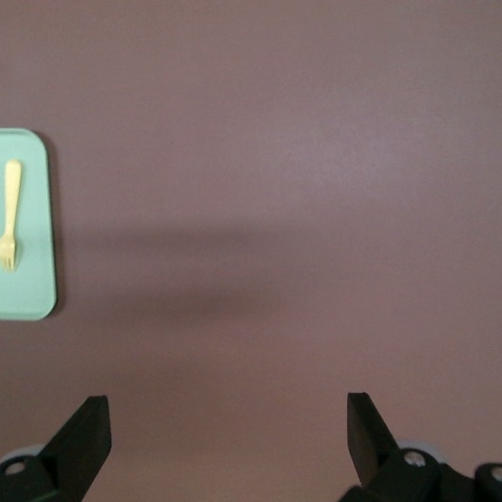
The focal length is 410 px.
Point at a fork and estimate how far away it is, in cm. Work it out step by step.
Location: (9, 213)
Edges: (5, 269), (13, 159)
Apparent size = √((13 − 5)² + (269 − 159)²) = 110 px
Real size ≈ 15.5 cm
Depth = focal length × real size ÷ apparent size = 410 × 15.5 ÷ 110 = 57.8 cm
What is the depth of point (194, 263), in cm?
56.1
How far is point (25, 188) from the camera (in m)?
0.555
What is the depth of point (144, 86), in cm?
52.4
